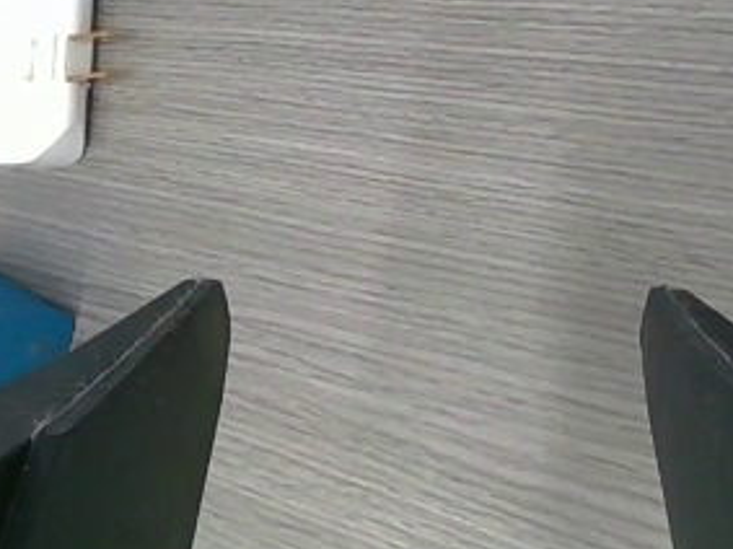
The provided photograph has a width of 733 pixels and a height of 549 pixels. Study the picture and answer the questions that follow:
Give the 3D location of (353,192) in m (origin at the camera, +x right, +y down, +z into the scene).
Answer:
(-0.003, -0.022, 0.268)

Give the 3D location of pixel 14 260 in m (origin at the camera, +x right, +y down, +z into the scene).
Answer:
(-0.114, -0.005, 0.342)

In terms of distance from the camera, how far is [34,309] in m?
0.319

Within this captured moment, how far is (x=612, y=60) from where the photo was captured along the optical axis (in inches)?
8.99

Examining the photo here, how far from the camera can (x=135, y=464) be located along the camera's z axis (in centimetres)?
11.1

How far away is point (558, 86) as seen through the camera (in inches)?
9.28

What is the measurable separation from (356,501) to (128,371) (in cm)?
16.8

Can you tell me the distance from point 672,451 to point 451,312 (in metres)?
0.122

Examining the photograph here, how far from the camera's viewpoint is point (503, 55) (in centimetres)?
24.4

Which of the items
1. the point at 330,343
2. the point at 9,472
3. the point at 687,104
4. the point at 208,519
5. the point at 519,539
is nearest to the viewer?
the point at 9,472

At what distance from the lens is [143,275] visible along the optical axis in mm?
309

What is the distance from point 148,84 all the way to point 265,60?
0.045 metres

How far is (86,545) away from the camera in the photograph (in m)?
0.098

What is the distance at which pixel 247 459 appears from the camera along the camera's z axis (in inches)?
11.31

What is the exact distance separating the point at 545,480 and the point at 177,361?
0.442ft

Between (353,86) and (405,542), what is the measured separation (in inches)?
4.63

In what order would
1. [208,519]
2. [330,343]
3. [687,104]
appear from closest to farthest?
[687,104] → [330,343] → [208,519]

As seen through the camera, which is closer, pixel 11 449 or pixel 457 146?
pixel 11 449

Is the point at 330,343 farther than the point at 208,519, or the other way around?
the point at 208,519

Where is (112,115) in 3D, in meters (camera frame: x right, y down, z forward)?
(-0.078, -0.050, 0.318)

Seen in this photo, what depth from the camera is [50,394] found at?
101 millimetres

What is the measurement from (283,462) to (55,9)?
0.154 meters

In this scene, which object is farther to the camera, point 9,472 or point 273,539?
point 273,539
